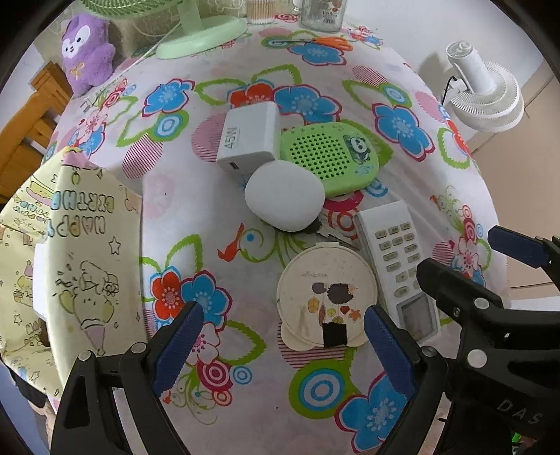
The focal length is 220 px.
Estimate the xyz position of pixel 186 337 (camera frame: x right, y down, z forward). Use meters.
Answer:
(-0.046, 0.045, 0.088)

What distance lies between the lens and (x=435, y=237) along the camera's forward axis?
0.537 ft

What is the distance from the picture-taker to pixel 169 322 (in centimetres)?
14.7

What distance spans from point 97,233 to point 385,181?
0.230 m

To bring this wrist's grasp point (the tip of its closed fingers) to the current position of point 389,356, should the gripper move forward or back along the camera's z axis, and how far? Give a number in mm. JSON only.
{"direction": "back", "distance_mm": 53}

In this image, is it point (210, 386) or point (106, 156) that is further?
point (106, 156)

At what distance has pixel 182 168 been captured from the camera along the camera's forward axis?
17.2 cm

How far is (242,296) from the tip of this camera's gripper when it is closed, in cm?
3.6

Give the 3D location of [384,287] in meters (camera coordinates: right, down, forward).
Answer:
(0.072, 0.030, 0.138)

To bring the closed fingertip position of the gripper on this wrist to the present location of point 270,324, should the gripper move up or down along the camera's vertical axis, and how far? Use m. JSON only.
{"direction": "down", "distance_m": 0.023}

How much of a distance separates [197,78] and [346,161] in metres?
0.222

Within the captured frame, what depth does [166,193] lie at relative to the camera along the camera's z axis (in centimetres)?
16.7

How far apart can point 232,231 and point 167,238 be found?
57 millimetres

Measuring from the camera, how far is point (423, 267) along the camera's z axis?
0.094 metres

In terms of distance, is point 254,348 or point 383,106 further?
point 383,106

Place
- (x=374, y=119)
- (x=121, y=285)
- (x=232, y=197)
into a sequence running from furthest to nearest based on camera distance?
1. (x=374, y=119)
2. (x=232, y=197)
3. (x=121, y=285)

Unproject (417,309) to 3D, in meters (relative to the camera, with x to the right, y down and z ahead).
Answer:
(0.102, 0.049, 0.134)

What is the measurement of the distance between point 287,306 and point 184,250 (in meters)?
0.091

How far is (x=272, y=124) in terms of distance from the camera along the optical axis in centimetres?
14.7

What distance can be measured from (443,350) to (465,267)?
8.6 centimetres

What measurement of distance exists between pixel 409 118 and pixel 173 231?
0.284 metres

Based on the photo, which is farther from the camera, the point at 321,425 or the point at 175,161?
the point at 175,161

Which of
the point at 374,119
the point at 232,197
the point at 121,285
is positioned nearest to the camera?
the point at 121,285

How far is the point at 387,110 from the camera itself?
0.194 m

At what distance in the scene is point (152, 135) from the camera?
0.181 metres

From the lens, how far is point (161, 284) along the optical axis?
152mm

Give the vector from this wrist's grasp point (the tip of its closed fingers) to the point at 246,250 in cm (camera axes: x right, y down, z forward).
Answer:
(-2.7, -3.0, 2.9)
